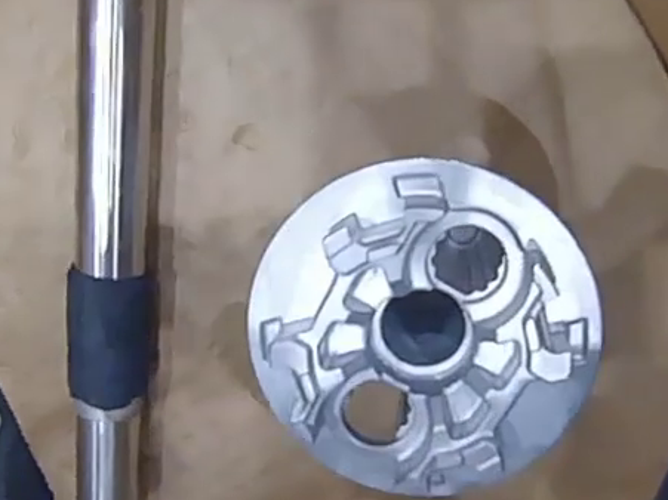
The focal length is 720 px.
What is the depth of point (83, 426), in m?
0.179
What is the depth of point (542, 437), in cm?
12.0
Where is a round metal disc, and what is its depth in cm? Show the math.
Pixel: (434, 281)
Edge pixels: (303, 204), (548, 448)
Size in the image = √((548 - 303)² + (448 - 204)²) = 346 px
Real size ≈ 5.7 cm
Distance = focal length · real size / size in the image = 720 · 5.7 / 346 = 11.9 cm
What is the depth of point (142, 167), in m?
0.162
